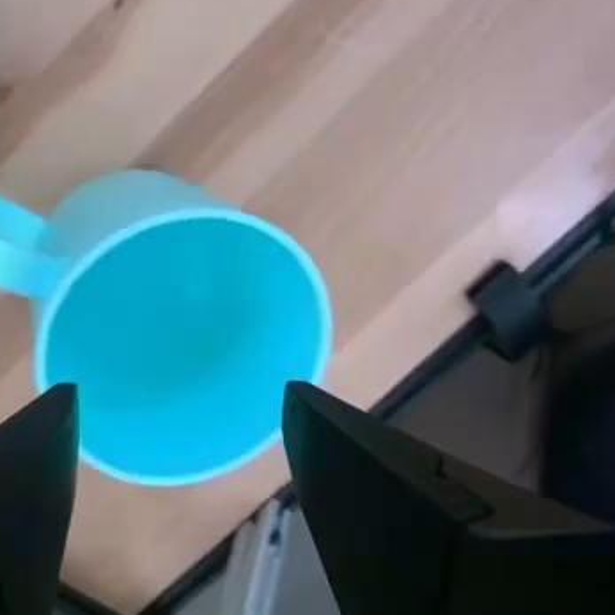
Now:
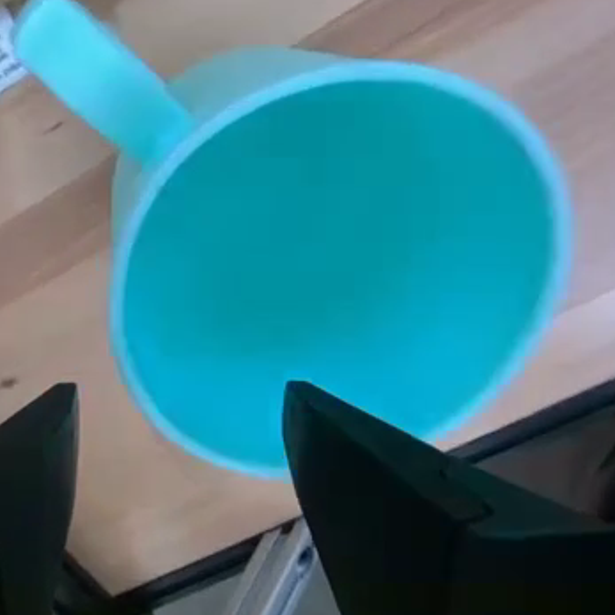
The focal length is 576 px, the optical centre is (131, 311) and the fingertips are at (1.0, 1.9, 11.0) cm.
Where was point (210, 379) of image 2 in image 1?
[137, 421]
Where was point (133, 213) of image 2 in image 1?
[40, 331]
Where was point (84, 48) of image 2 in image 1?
out of view
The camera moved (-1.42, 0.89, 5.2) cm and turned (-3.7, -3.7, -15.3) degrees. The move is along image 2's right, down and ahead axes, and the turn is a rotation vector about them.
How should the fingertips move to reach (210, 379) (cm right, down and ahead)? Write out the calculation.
Same point in image 1: (137, 421)
Lens distortion: small
Without the rotation = (137, 421) rotated by (3.7, 3.7, 15.3) degrees = (149, 386)
Shift in x = 149 - 210 = -61 px
Pixels from centre = 149 - 131 = 18 px
Depth = (focal length * move right - pixels from centre * move ahead) / shift = (576 * (-1.42) - 18 * 5.2) / (-61) = (-817.92 - 93.6) / (-61) = -911.52 / (-61) = 14.9 cm
Right of the camera = (x - centre x) * depth / focal length = (210 - 131) * 14.9 / 576 = 2.0 cm
Down from the camera = (y - centre y) * depth / focal length = (379 - 311) * 14.9 / 576 = 1.8 cm
Offset = (right, down, depth) - fingertips = (2.0, 1.8, 14.9) - (1.0, 1.9, 11.0) = (1.0, -0.1, 3.9) cm
Between the fingers? no
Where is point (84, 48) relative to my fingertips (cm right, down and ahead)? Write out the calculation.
Same point in image 1: out of view, so can't triangulate
Estimated depth ~ 9.6 cm
Right of the camera = (x - centre x) * depth / focal length = (84 - 131) * 9.6 / 576 = -0.8 cm
Down from the camera = (y - centre y) * depth / focal length = (48 - 311) * 9.6 / 576 = -4.4 cm
Offset = (right, down, depth) - fingertips = (-0.8, -4.4, 9.6) - (1.0, 1.9, 11.0) = (-1.8, -6.3, -1.4) cm
Between the fingers? no
